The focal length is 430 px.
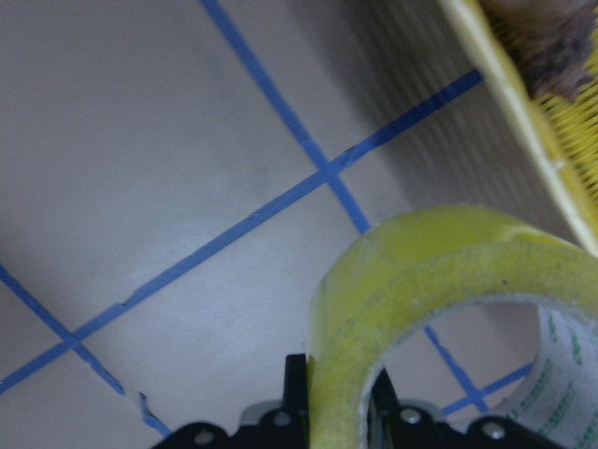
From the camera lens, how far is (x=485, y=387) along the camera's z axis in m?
0.373

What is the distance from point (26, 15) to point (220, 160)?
14.4 centimetres

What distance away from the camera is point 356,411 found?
0.409ft

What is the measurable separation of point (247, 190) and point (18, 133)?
0.509ft

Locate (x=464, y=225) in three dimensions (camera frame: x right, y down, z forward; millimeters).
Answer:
(49, 0, 129)

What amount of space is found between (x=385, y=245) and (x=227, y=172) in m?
0.184

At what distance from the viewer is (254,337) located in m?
0.349

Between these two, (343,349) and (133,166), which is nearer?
(343,349)

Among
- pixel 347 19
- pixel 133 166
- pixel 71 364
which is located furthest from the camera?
pixel 71 364

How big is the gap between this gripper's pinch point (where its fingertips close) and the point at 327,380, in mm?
40

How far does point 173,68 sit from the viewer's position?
27.4 cm

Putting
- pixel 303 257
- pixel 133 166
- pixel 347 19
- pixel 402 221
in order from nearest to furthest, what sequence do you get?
1. pixel 402 221
2. pixel 347 19
3. pixel 133 166
4. pixel 303 257

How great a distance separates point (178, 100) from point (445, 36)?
174mm

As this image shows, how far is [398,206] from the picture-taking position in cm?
31.2

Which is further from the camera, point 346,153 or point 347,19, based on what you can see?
point 346,153

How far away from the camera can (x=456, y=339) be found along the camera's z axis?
0.354 m

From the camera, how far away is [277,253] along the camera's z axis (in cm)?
32.2

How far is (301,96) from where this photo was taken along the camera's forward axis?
28.3 cm

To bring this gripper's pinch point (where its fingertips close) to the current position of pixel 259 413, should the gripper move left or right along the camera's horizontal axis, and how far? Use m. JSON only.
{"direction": "left", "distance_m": 0.023}

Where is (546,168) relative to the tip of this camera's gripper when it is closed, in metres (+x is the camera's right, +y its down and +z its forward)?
(0.117, -0.088, 0.068)

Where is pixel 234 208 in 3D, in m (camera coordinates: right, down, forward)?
(-0.046, -0.013, 0.309)

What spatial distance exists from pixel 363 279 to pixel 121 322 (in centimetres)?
27.0

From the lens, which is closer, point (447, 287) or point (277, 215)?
point (447, 287)

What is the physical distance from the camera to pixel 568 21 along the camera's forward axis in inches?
9.23

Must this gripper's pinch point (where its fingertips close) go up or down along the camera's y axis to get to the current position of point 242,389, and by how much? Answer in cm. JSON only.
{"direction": "down", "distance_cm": 8.0}

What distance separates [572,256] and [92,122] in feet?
0.918

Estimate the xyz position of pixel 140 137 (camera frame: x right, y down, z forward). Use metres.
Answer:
(-0.106, -0.059, 0.289)
